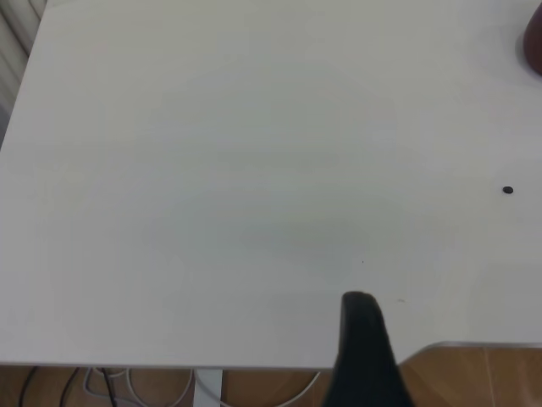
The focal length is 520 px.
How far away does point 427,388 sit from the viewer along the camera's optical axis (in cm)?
124.1

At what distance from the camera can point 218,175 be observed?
536mm

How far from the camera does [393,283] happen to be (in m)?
0.48

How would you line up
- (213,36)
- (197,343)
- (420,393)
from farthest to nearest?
1. (420,393)
2. (213,36)
3. (197,343)

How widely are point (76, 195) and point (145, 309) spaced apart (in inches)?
5.79

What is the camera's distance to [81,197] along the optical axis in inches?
20.93

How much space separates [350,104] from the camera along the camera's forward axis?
57.0cm

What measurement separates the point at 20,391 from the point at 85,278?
1.07 meters

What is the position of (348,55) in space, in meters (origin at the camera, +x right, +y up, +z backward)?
(0.083, 0.178, -0.602)

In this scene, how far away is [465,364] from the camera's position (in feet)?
4.13

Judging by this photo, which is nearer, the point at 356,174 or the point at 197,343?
the point at 197,343

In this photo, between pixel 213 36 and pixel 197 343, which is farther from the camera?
pixel 213 36

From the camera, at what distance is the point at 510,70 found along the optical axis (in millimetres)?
581

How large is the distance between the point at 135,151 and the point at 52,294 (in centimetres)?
16.7

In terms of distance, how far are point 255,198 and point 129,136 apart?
0.16 metres

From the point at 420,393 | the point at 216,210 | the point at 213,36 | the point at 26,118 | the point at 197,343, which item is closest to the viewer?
the point at 197,343

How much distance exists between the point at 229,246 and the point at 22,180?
0.23 metres

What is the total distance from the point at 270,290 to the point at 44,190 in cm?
25.8

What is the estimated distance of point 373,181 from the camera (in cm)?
52.6

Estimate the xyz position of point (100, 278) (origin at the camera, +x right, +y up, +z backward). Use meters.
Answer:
(-0.166, -0.065, -0.491)

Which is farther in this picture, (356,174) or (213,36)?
(213,36)

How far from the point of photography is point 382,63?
0.59m

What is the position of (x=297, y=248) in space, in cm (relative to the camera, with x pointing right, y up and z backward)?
(2.0, -3.7, -49.6)
